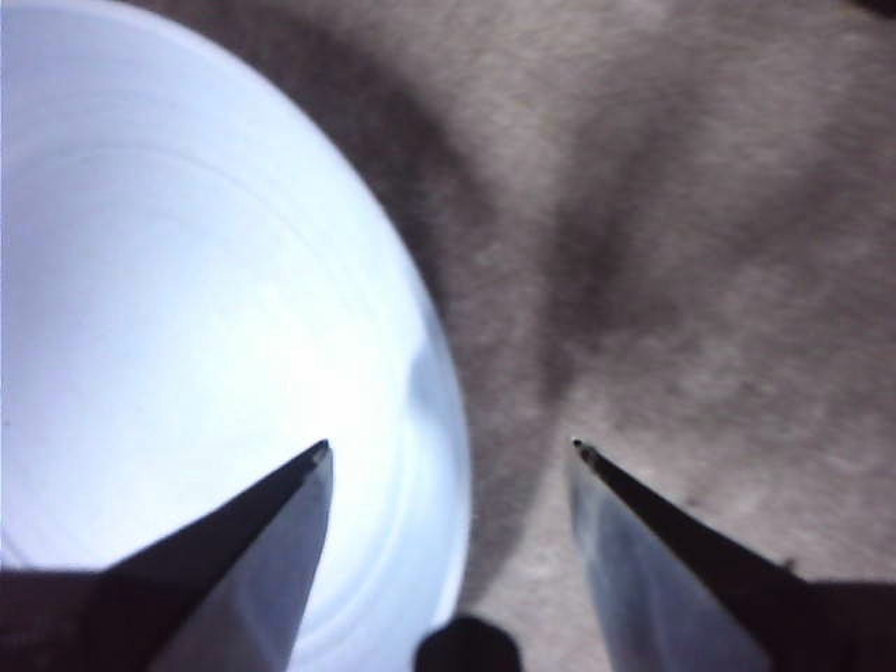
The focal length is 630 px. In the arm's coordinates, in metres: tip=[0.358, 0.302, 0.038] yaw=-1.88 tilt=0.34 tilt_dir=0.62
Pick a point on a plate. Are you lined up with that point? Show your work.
Plate: pixel (184, 352)
Where the gripper would land: (460, 453)
Gap right in the picture ≈ -0.082 m
Gap up in the picture ≈ 0.014 m
Picture right, in the arm's axes = (cos(yaw), sin(yaw)) = (cos(-1.88), sin(-1.88)) = (-0.304, -0.953)
Picture up, in the arm's axes = (-sin(yaw), cos(yaw)) = (0.953, -0.304)
Move = gap right × picture right + gap up × picture up = -0.082 × (-0.304, -0.953) + 0.014 × (0.953, -0.304) = (0.038, 0.074) m
Goal = tip + move = (0.358, 0.302) + (0.038, 0.074) = (0.396, 0.376) m
Length of the move = √(0.038² + 0.074²) = 0.083 m
Lined up (within 0.02 m)? 0.083 ≥ 0.02, so no
